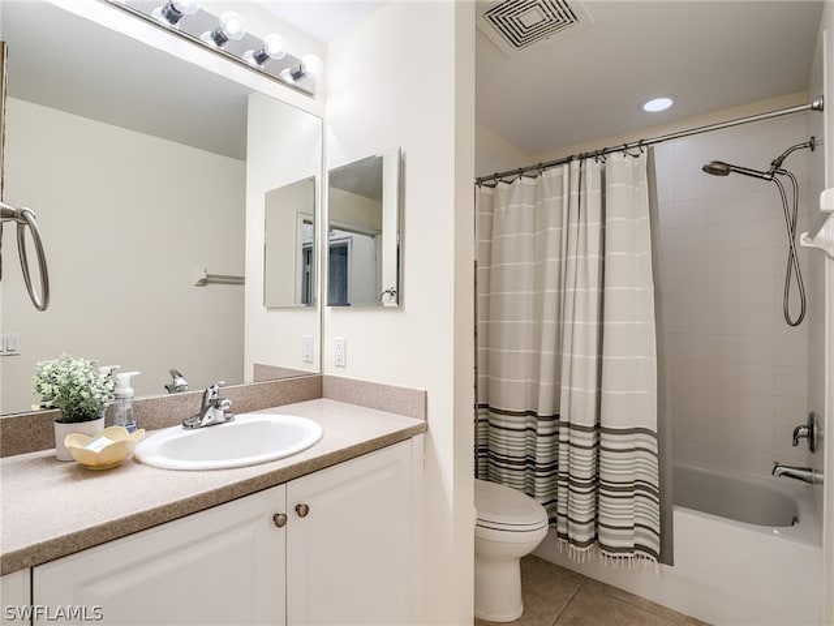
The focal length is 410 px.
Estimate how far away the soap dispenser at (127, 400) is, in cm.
118.7
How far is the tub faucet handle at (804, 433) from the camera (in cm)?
185.4
